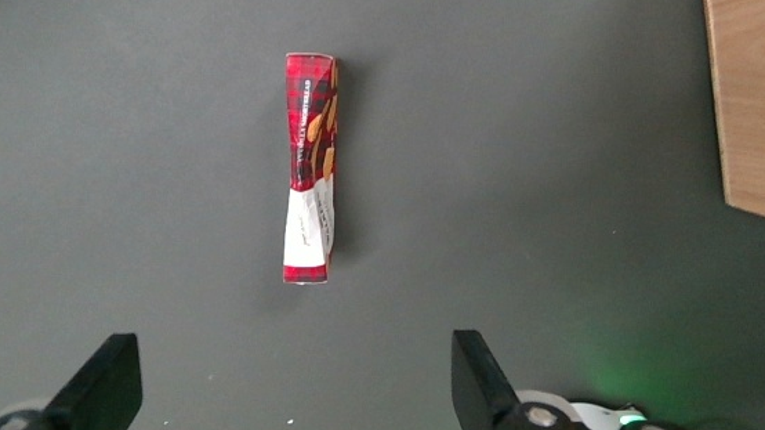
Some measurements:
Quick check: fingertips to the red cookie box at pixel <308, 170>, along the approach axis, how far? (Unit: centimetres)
32.4 cm
